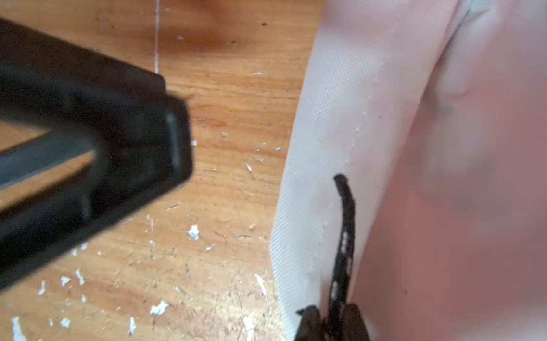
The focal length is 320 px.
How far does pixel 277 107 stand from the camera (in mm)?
159

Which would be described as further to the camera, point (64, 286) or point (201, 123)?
point (64, 286)

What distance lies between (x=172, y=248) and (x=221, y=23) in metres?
0.114

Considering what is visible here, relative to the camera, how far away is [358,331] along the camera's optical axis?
81 mm

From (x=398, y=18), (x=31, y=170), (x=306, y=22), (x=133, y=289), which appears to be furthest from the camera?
(x=133, y=289)

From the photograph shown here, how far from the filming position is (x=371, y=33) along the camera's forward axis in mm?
100

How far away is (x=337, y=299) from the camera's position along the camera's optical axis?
102 millimetres

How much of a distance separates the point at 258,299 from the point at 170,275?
0.167 ft

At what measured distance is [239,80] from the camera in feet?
0.546

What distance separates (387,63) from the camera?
0.100 metres

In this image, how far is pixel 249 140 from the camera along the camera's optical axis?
0.547 ft

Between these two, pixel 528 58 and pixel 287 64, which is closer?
pixel 528 58

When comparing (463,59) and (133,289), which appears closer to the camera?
(463,59)

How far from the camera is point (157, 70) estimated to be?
18.5cm

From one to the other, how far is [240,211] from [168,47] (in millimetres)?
90

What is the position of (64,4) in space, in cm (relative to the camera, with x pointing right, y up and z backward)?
(-11.9, 9.2, -20.6)

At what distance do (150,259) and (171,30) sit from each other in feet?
0.381

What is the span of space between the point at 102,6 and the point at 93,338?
0.578 ft

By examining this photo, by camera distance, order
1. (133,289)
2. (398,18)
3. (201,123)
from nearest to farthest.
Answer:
(398,18), (201,123), (133,289)

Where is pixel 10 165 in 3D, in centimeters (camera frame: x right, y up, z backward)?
(-8.2, 0.2, -12.2)

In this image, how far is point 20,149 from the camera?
0.399ft

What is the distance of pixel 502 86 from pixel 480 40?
0.018m

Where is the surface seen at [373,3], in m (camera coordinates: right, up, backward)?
(0.033, 0.052, -0.099)
